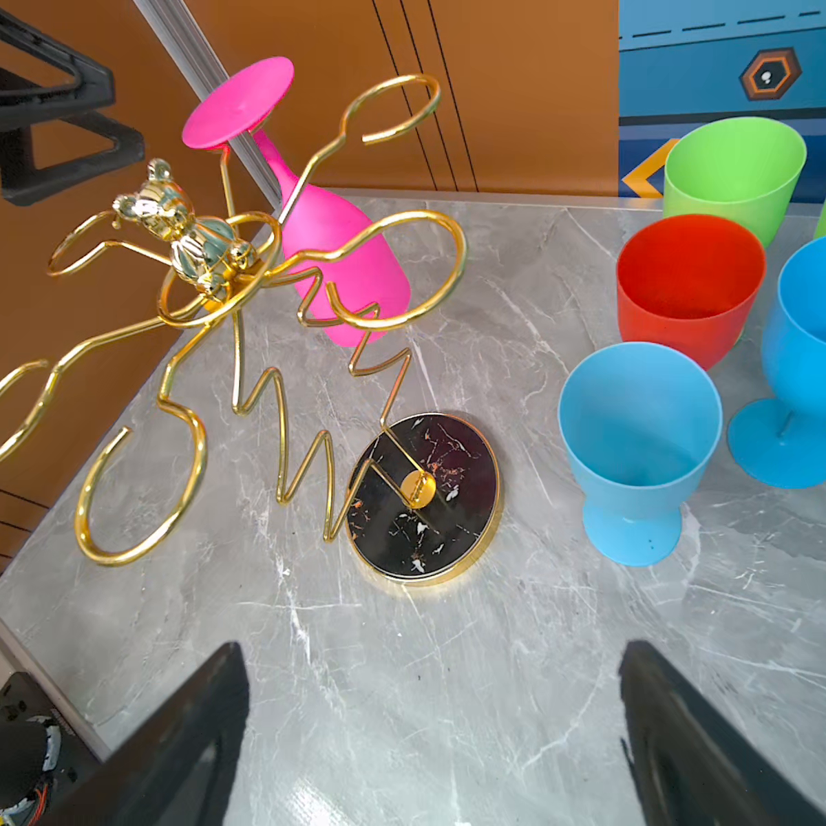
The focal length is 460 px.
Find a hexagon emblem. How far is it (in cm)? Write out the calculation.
Pixel: (772, 73)
Edges: (762, 50), (779, 97)
Apparent size = sqrt((779 - 762)**2 + (97 - 50)**2) = 50 px
Physical size ~ 4.4 cm
Depth = focal length * physical size / apparent size = 460 * 4.4 / 50 = 40.5 cm
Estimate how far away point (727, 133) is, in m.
0.337
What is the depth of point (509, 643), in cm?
36.6
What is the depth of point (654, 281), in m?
0.338
